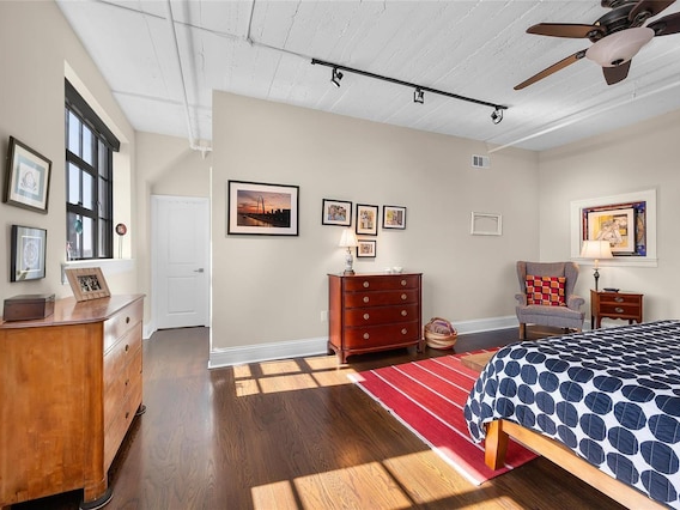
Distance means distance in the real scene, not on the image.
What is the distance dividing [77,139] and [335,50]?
2.58 m

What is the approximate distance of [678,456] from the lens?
105 centimetres

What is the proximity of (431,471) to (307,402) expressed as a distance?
109 centimetres

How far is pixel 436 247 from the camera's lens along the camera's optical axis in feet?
14.8

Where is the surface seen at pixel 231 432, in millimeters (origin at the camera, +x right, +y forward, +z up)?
(-735, 2053, -1198)

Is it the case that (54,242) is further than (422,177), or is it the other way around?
(422,177)

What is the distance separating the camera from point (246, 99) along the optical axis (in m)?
3.36

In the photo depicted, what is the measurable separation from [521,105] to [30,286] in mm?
4841

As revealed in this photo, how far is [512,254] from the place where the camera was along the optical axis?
16.7 feet

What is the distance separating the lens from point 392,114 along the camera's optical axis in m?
3.87

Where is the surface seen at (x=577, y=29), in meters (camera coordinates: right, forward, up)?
(1.39, 1.85, 1.32)

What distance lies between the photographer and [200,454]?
1.82 meters

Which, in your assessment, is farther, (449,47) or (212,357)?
(212,357)

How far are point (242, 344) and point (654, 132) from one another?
566 cm

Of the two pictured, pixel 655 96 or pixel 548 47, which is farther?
pixel 655 96

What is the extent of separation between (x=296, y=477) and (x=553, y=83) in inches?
162

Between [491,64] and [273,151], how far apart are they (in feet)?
7.58

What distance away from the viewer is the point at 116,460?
174 centimetres

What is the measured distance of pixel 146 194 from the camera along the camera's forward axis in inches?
168

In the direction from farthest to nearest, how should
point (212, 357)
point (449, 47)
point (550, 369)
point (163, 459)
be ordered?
point (212, 357), point (449, 47), point (163, 459), point (550, 369)

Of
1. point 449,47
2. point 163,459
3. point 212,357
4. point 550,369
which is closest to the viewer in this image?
point 550,369

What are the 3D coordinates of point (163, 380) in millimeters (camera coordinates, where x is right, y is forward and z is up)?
(-1679, 2866, -1185)

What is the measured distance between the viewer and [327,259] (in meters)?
3.81
